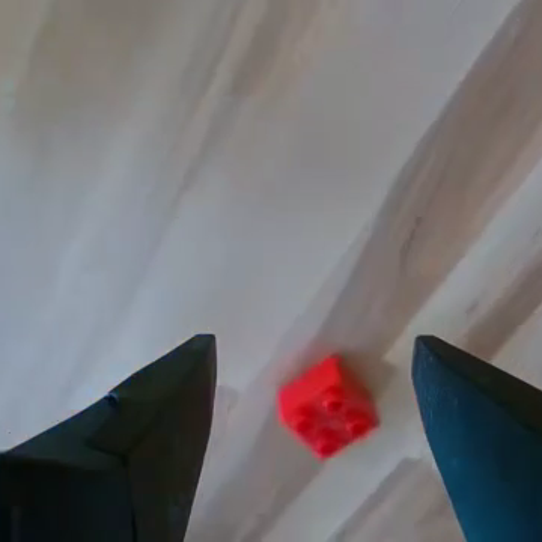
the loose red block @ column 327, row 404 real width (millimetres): 38
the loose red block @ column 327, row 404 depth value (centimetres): 20
